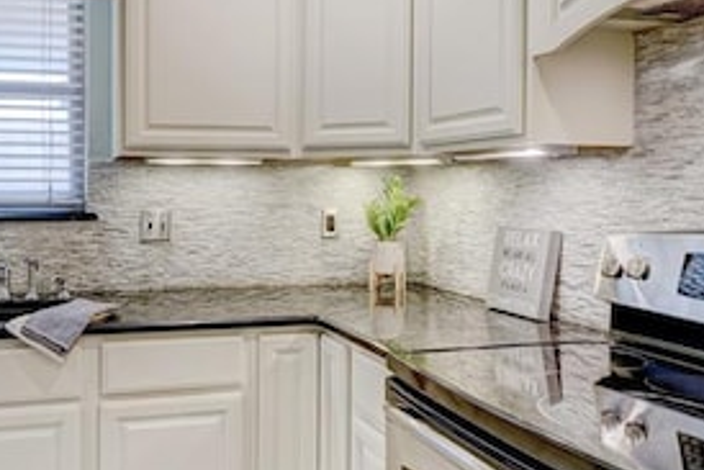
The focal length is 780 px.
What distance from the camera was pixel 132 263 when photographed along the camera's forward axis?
9.04 ft

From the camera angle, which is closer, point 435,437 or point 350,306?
point 435,437

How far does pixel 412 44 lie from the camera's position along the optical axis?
249cm

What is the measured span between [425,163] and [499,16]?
2.73 ft

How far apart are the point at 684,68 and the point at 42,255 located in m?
2.03

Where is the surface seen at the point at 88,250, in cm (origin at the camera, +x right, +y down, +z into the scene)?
(-95, 5, 270)

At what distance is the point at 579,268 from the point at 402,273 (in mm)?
596

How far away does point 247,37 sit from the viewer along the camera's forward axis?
2.59m

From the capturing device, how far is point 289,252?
2989mm

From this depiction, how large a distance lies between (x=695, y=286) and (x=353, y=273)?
1496 millimetres

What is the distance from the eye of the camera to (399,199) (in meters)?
2.70

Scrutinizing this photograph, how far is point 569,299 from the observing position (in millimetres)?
2283

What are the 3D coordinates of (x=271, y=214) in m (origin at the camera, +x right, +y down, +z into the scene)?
(-0.32, -0.08, 2.96)

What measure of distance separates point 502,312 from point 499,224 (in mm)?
301

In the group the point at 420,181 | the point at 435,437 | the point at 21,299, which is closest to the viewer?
the point at 435,437

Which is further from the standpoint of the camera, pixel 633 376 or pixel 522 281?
pixel 522 281

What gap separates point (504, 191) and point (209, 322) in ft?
3.35

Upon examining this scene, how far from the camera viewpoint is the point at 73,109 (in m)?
2.68

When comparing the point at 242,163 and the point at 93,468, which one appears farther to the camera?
the point at 242,163

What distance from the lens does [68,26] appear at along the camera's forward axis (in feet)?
8.72

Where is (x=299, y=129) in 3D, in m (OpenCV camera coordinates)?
(-0.19, -0.36, 2.67)

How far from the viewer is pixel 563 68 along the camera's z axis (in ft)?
6.57

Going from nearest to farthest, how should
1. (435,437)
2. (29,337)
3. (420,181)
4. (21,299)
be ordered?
1. (435,437)
2. (29,337)
3. (21,299)
4. (420,181)
